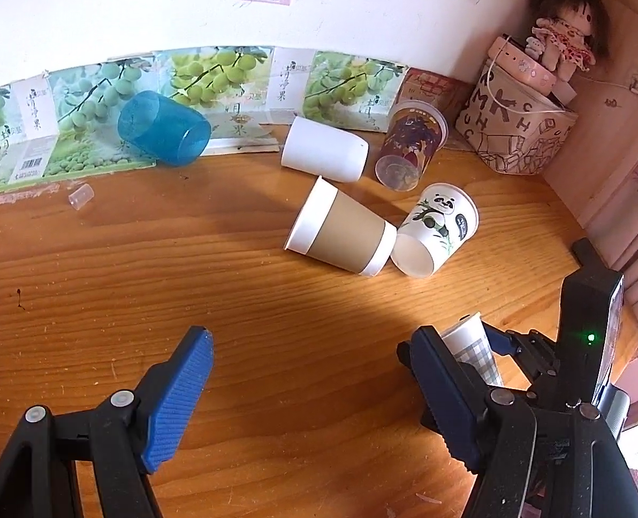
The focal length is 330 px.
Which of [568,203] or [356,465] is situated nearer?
[356,465]

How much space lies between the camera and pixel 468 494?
0.20 meters

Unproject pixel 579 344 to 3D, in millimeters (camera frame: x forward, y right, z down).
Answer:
(117, 124, 42)

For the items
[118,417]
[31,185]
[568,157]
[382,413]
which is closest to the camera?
[118,417]

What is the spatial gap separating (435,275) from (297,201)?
164 mm

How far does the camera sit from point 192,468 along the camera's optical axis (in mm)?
177

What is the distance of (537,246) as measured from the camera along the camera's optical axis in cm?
41.4

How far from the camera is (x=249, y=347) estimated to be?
0.789ft

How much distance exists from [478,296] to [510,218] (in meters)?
0.19

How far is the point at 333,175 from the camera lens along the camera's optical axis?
354 millimetres

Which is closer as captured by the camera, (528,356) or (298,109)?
(528,356)

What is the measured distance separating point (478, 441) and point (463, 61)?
0.58 meters

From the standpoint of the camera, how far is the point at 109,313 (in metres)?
0.22

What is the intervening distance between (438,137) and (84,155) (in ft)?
1.48

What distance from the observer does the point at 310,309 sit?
27.4 cm

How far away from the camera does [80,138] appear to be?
328 millimetres

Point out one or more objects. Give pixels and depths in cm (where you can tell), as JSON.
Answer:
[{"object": "small clear cap", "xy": [82, 196]}, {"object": "blue plastic cup", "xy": [162, 129], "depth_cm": 29.8}, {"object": "patterned bag", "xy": [513, 131], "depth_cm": 44.4}, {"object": "doll", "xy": [566, 29]}]

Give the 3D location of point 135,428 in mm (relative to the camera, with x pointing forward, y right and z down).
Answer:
(66, -46, 44)
